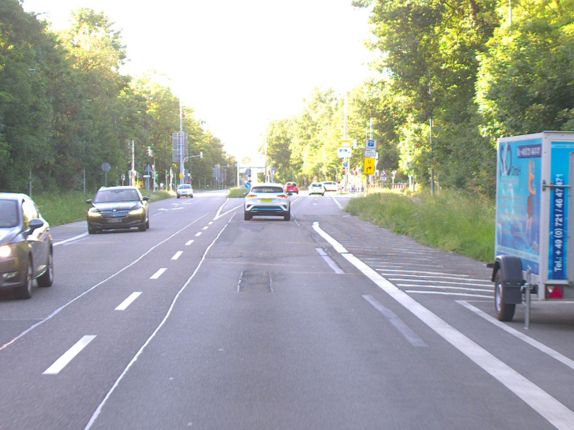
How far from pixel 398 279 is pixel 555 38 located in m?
22.9

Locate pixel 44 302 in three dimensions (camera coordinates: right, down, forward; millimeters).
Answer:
(-3085, 1113, 18843)

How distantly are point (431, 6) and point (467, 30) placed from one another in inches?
412

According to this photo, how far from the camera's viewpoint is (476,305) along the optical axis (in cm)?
1883

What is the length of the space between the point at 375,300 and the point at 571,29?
2726 cm

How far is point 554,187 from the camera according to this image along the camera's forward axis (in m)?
15.5

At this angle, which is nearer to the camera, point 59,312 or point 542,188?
point 542,188

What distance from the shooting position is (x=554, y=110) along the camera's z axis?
42830 mm

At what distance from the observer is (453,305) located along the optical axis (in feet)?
62.3

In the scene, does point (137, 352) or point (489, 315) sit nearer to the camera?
point (137, 352)

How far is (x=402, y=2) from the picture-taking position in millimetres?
71272

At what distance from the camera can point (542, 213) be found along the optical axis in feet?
53.5

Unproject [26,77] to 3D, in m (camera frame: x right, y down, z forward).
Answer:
(-13.89, -7.30, 78.82)

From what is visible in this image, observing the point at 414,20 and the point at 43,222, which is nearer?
the point at 43,222

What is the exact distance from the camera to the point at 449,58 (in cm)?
7133

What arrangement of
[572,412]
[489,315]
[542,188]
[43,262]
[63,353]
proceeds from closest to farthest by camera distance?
[572,412]
[63,353]
[542,188]
[489,315]
[43,262]

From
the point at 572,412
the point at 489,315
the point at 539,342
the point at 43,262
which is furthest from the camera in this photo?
the point at 43,262

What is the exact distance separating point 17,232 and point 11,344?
6.31 metres

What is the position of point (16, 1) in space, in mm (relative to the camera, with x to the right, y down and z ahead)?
(-14473, -11361, 79068)

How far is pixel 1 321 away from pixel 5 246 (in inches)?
138

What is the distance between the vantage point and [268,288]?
2151 cm

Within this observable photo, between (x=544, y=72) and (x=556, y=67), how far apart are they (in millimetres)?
1279

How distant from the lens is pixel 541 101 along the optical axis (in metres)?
44.0
